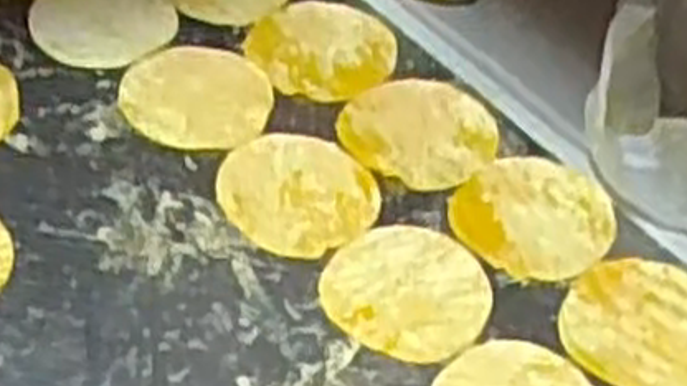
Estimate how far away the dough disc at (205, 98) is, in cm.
71.9
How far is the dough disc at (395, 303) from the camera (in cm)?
64.6
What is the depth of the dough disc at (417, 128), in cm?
71.3
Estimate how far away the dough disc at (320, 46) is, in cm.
74.7
